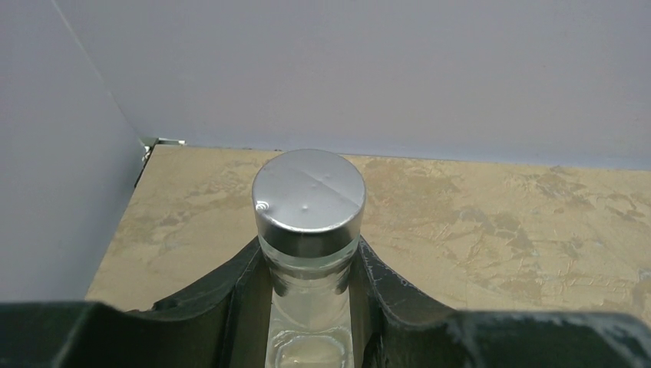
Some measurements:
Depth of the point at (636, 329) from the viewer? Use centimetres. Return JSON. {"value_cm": 3.2}
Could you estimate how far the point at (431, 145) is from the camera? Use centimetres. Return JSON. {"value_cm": 41.8}
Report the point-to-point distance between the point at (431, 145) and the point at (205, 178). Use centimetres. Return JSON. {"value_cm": 28.0}
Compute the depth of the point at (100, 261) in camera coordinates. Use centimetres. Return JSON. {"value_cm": 34.5}
